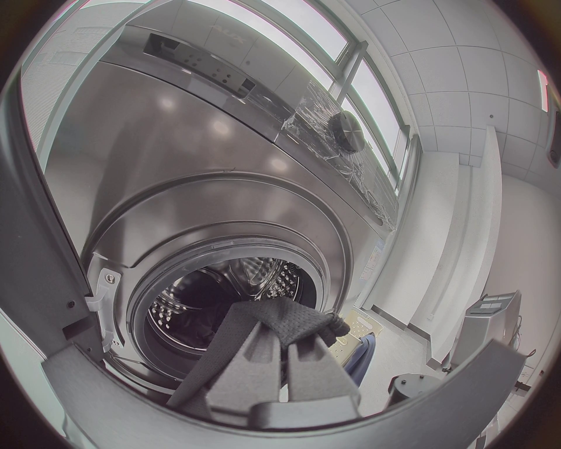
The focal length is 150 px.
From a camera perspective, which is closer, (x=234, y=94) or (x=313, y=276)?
(x=234, y=94)

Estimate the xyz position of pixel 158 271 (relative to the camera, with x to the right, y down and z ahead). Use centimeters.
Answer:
(-11.8, 4.6, 12.0)

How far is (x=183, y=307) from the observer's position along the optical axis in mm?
421

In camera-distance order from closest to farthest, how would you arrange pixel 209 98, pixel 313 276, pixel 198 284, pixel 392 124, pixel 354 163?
pixel 209 98 → pixel 354 163 → pixel 313 276 → pixel 198 284 → pixel 392 124

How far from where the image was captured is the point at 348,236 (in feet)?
0.791

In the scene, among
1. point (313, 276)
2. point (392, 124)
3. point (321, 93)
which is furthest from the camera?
point (392, 124)

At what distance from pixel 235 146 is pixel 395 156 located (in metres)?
2.551

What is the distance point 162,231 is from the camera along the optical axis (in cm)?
11.9

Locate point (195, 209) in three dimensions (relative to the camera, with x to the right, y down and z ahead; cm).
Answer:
(-7.9, -1.3, 13.0)

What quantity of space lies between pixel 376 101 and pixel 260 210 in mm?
2133

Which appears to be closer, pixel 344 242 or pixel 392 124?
pixel 344 242

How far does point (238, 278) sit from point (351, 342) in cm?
52.6

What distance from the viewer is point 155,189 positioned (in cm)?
10.5

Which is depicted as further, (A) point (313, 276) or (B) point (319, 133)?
(A) point (313, 276)

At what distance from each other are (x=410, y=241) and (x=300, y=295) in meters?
2.256

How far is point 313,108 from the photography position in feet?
0.473

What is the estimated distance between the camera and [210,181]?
12.7 centimetres

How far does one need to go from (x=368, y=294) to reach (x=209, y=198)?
2.345 metres

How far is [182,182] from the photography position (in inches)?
4.55

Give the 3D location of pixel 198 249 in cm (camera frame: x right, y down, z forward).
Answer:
(-7.9, 2.5, 13.7)

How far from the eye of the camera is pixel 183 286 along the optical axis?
0.423m

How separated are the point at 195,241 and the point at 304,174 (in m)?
0.136

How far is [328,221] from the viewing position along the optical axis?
0.704 feet
